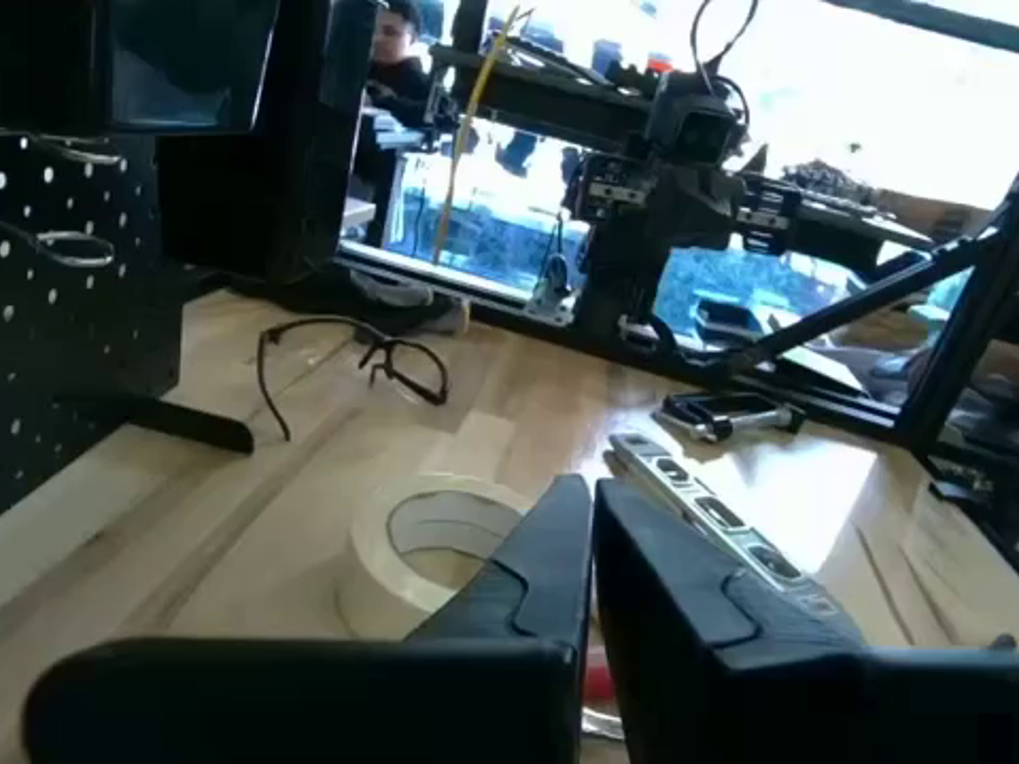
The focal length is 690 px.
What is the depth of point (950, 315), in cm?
72.6
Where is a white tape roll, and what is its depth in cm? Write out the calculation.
Location: (440, 510)
Edge pixels: (345, 617), (475, 480)
Size in the image = sqrt((475 - 345)^2 + (617 - 480)^2) = 189 px
Real size ≈ 10.4 cm
Distance from the camera = focal length * real size / size in the image = 690 * 10.4 / 189 = 38.0 cm
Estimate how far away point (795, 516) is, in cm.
53.4
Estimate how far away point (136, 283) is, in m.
0.397
